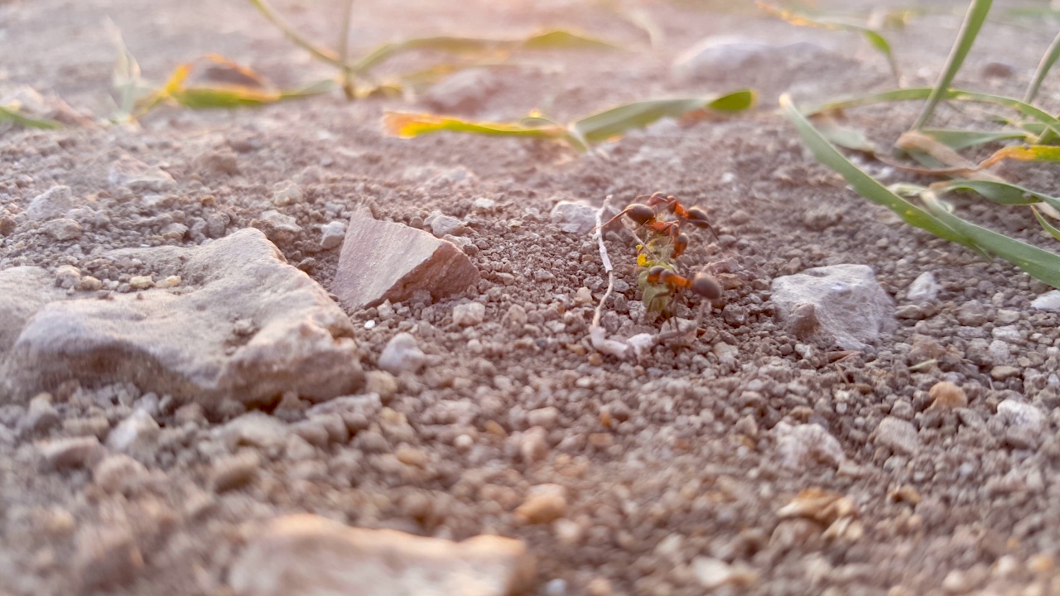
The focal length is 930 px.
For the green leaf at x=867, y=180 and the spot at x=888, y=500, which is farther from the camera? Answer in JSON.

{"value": "green leaf at x=867, y=180"}

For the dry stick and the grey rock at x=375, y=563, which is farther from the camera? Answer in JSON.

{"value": "dry stick"}

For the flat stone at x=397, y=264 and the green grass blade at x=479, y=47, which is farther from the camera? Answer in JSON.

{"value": "green grass blade"}

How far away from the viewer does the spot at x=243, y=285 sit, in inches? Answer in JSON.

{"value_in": 3.3}

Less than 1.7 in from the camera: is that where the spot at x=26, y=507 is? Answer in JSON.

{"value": false}

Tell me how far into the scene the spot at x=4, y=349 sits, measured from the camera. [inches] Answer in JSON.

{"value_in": 3.0}

